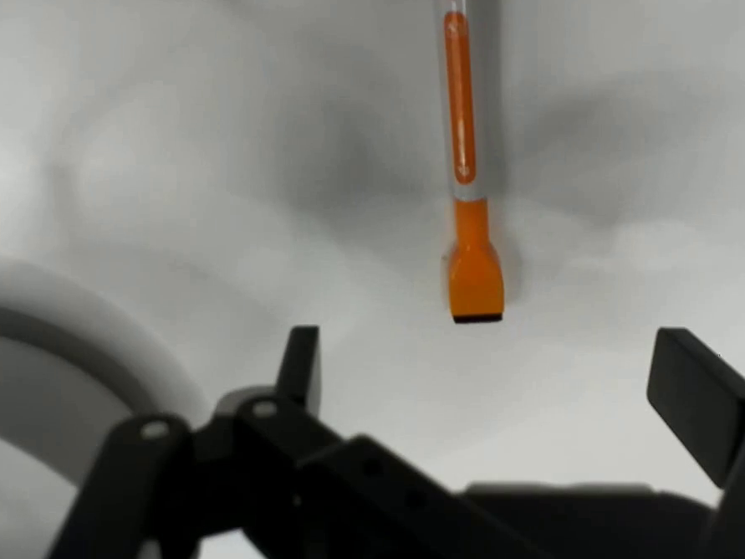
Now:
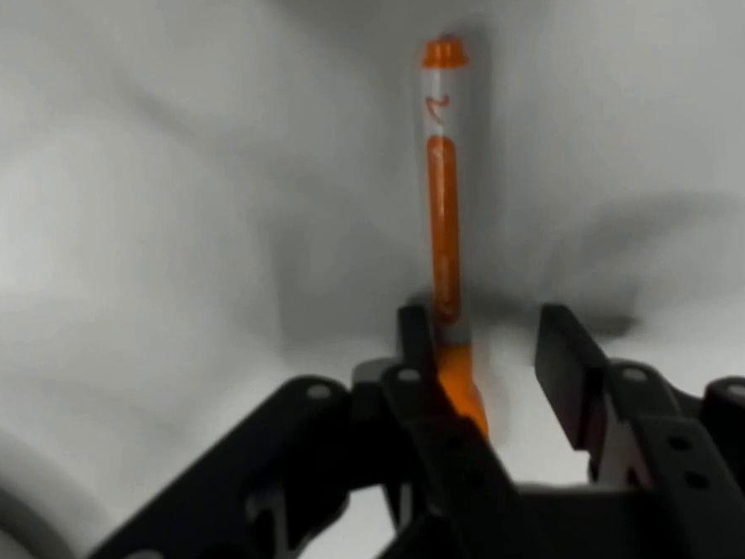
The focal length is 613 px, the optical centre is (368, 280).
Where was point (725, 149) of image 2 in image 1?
[704, 13]
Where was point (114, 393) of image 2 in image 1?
[189, 259]
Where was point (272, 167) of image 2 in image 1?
[314, 49]
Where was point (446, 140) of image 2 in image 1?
[459, 15]
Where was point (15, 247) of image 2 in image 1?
[106, 130]
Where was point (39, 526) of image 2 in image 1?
[130, 382]
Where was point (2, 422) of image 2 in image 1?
[98, 288]
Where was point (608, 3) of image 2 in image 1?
out of view
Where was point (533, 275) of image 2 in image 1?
[538, 138]
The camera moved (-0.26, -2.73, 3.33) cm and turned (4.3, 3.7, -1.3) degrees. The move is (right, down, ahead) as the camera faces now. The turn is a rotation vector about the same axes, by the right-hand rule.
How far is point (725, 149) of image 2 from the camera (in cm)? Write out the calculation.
Same point in image 1: (704, 13)
Lens distortion: small
Corrected for the turn = (704, 13) rotated by (-4.3, -3.7, 1.3) degrees = (651, 80)
Disparity in x = 651 - 725 = -74 px
Pixels from centre = 651 - 368 = 283 px
Depth = (focal length * move right - pixels from centre * move ahead) / disparity = (613 * (-0.26) - 283 * 3.33) / (-74) = (-159.38 - 942.39) / (-74) = -1101.77 / (-74) = 14.9 cm
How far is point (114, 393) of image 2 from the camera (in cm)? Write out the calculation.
Same point in image 1: (189, 259)
Lens distortion: small
Corrected for the turn = (189, 259) rotated by (-4.3, -3.7, 1.3) degrees = (145, 300)
Disparity in y = 300 - 393 = -93 px
Pixels from centre = 300 - 280 = 20 px
Depth = (focal length * move down - pixels from centre * move ahead) / disparity = (613 * (-2.73) - 20 * 3.33) / (-93) = (-1673.49 - 66.6) / (-93) = -1740.09 / (-93) = 18.7 cm
